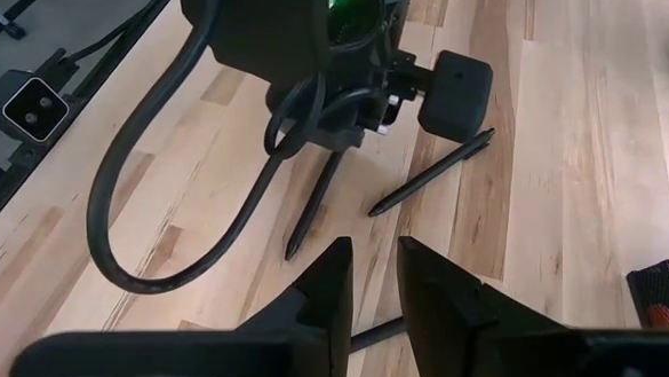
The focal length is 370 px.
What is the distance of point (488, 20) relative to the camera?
0.411 m

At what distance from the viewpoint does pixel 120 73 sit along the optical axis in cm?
37.5

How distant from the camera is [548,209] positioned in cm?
30.1

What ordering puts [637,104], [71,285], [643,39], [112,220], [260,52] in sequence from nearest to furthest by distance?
[260,52] < [71,285] < [112,220] < [637,104] < [643,39]

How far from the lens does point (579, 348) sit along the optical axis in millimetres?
36

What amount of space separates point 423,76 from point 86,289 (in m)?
0.277

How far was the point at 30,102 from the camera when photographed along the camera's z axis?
308 mm

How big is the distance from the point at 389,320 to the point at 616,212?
211 mm

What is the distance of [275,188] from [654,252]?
305 mm

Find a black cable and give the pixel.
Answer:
[100,209]

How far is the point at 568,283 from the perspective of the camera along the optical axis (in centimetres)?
27.1

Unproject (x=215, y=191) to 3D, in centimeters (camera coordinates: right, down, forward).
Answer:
(-9.8, 0.3, 31.2)

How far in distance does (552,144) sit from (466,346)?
32.8cm

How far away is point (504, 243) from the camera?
0.943 ft

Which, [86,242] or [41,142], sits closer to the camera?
[86,242]

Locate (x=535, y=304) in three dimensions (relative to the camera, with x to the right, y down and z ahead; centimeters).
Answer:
(14.6, 8.4, 26.5)

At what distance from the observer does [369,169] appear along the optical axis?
0.321 m
